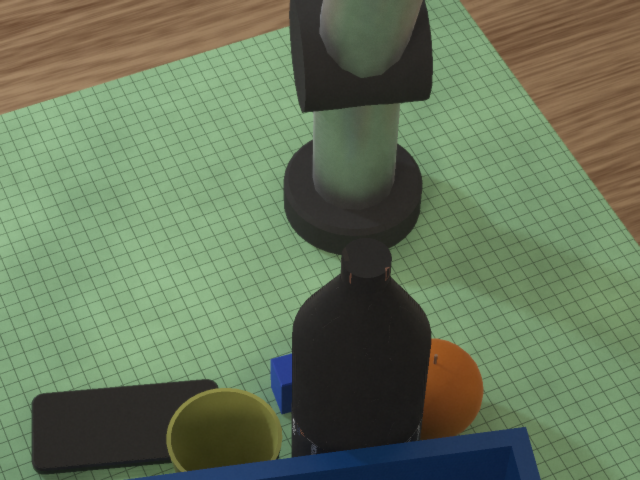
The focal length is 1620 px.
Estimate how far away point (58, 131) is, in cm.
143.3
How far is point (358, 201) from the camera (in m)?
1.328
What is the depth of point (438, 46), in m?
1.506
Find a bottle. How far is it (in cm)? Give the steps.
Location: (359, 358)
Opposite edges: (292, 347), (430, 347)
Span in pixels = 430 - 292 = 138 px
Actual span ≈ 8.6 cm
Distance from the camera = focal length × actual span / span in pixels = 1620 × 8.6 / 138 = 101.0 cm
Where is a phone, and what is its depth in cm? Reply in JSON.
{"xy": [106, 425], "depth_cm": 123.4}
